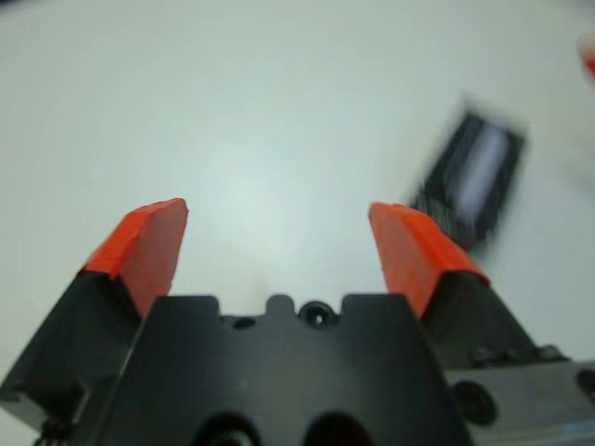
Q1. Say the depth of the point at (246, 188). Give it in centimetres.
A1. Approximately 25.4 cm.

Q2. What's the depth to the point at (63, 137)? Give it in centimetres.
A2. Approximately 27.4 cm.

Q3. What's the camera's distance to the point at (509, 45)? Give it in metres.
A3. Approximately 0.394 m.

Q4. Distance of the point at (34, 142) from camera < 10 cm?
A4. No.

